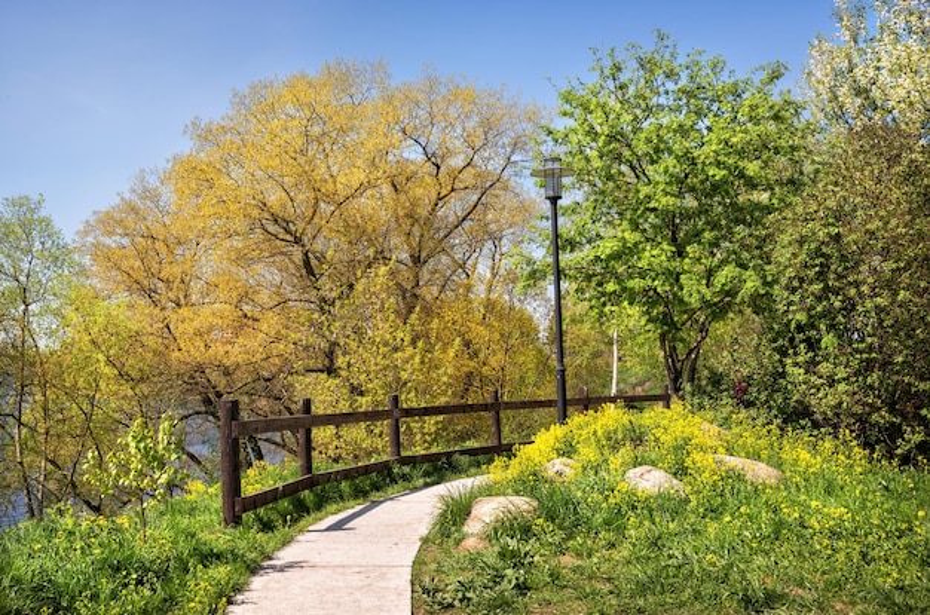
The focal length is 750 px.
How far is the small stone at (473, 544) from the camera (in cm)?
763.7
